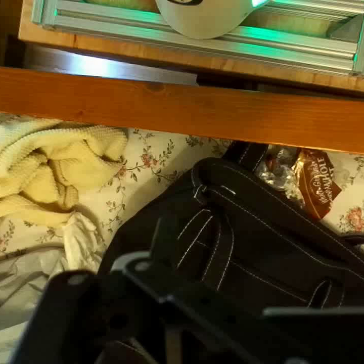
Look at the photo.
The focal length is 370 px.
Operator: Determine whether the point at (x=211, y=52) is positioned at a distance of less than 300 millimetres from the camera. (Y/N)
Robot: N.
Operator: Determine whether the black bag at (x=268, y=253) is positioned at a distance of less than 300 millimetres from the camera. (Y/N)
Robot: N.
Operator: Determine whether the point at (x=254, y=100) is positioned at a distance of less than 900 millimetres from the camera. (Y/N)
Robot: Y.
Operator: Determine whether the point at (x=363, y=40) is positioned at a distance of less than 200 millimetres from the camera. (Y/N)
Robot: N.
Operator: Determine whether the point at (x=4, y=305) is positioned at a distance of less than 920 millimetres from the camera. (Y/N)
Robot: Y.
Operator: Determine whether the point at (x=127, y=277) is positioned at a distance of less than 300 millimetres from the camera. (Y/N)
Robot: Y.
